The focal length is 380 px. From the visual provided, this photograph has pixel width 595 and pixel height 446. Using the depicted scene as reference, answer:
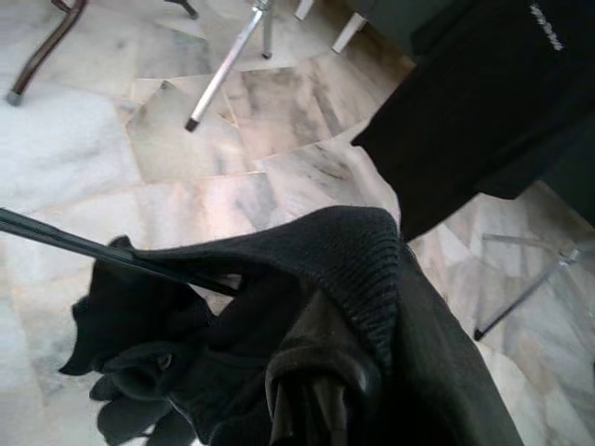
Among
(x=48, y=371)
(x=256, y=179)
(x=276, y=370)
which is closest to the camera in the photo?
(x=276, y=370)

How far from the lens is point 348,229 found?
71mm

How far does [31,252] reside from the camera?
28.77 inches

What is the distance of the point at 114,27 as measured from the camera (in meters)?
1.025

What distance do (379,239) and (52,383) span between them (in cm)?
78.8

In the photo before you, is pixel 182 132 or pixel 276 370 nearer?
pixel 276 370

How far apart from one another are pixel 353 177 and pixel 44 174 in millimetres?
825

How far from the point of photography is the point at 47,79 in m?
0.882

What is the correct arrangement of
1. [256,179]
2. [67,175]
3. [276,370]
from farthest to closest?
[256,179] → [67,175] → [276,370]

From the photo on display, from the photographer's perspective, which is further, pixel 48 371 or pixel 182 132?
pixel 182 132

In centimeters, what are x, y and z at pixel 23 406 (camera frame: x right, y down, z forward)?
(-44.8, 30.8, 62.8)

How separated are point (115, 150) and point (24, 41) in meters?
0.342

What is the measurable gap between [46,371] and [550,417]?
1377 mm

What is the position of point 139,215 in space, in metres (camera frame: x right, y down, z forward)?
(-0.351, -0.009, 0.849)

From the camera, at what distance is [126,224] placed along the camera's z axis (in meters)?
0.829

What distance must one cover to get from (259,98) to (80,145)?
524 millimetres

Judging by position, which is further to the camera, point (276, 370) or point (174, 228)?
point (174, 228)

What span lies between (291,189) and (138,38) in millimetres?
588

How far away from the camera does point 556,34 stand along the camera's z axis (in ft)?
2.144

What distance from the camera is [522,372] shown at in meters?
1.210

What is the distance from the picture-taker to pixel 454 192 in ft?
2.844

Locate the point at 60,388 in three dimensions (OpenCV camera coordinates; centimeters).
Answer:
(-40.9, 29.4, 65.9)

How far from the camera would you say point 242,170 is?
1.020m
